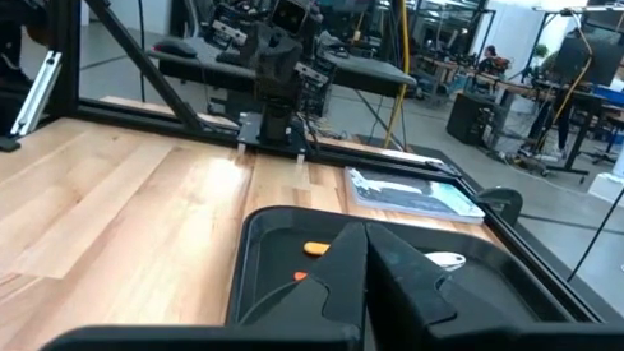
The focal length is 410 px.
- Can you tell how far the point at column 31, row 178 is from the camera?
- Depth: 53.1 cm.
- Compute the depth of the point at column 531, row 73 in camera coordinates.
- That's 508.4 cm.
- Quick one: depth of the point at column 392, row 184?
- 76.3 cm.
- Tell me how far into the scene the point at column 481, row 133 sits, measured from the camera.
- Its depth is about 534.1 cm.
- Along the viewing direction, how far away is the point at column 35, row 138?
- 64.4 cm.
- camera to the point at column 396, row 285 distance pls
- That's 7.7 cm.
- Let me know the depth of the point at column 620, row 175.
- 452.4 cm from the camera.
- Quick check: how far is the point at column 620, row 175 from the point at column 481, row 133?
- Roughly 162.2 cm.
